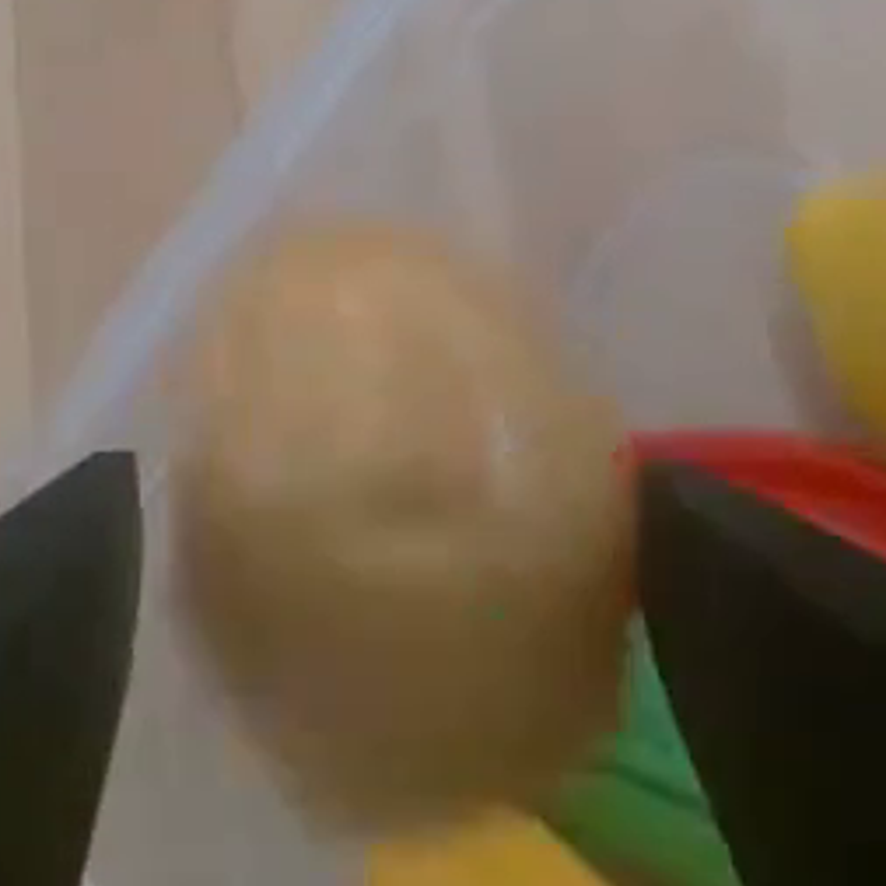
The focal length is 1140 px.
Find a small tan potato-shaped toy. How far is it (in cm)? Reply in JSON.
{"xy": [400, 492], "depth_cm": 10.6}
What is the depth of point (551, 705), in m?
0.109
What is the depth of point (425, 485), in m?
0.106
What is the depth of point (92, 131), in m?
0.228
